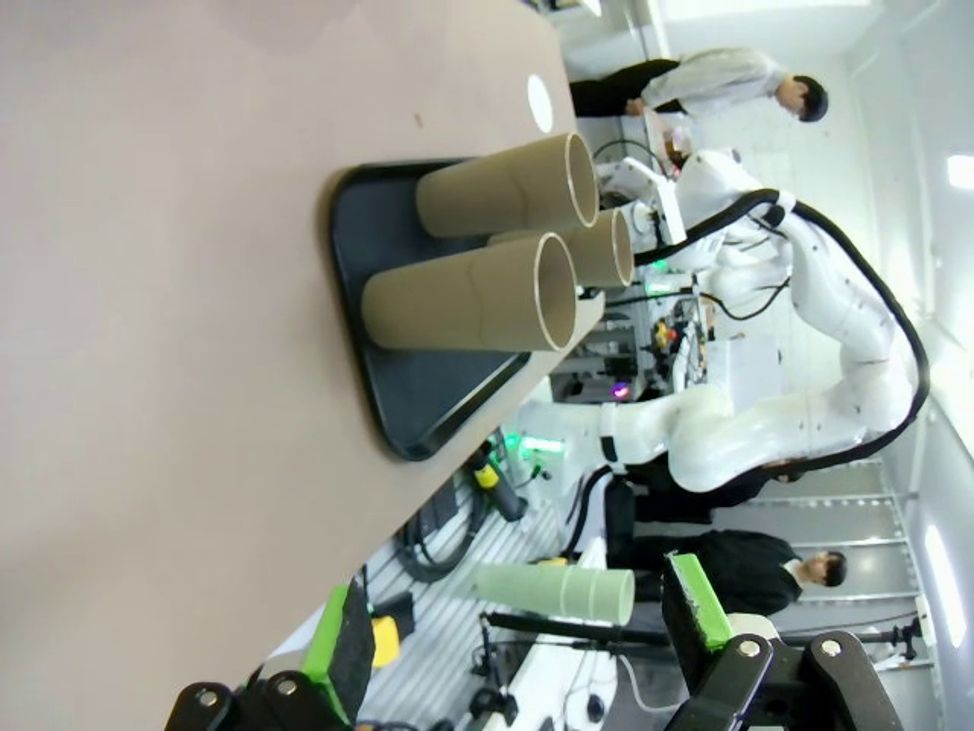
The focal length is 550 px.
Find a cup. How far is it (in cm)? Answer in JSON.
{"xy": [536, 186], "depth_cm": 44.4}
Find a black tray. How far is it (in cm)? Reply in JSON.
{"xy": [423, 392], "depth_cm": 51.6}
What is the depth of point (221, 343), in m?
0.320
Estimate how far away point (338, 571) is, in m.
0.405
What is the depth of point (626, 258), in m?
0.570
